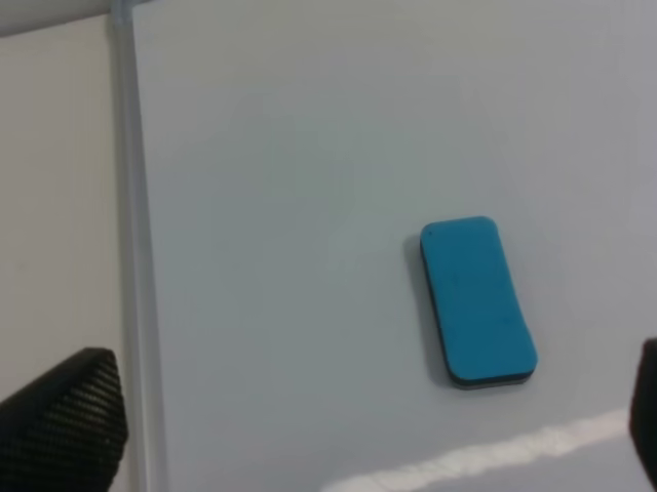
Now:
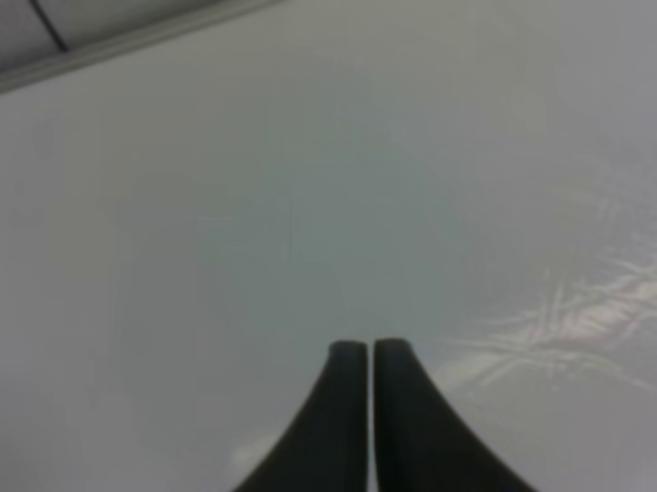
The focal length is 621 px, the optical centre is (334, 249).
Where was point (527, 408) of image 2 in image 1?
[643, 190]
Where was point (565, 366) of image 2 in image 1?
out of view
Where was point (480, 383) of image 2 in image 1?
[603, 170]
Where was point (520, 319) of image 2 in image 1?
[639, 128]
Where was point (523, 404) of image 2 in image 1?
[640, 187]
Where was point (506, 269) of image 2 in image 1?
[626, 94]
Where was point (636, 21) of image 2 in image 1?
out of view
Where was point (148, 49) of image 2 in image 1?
out of view
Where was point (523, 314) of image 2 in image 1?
[641, 124]
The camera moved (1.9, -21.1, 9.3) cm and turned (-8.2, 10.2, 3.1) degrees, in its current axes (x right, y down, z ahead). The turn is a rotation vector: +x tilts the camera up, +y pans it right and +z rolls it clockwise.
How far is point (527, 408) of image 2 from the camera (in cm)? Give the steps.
Same point in image 1: (643, 190)
Lens distortion: small
Corrected for the turn = (643, 190) rotated by (8.2, -10.2, -3.1) degrees = (515, 92)
Parallax in y = 92 - 408 = -316 px
Pixels from centre = 92 - 249 = -157 px
Depth = (focal length · move down - pixels from centre · move ahead) / parallax = (621 · (-21.1) - (-157) · 9.3) / (-316) = (-13103.1 - (-1460.1)) / (-316) = -11643 / (-316) = 36.8 cm
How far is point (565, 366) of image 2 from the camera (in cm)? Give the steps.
Same point in image 1: out of view, so can't triangulate
Estimated depth ≈ 38.3 cm
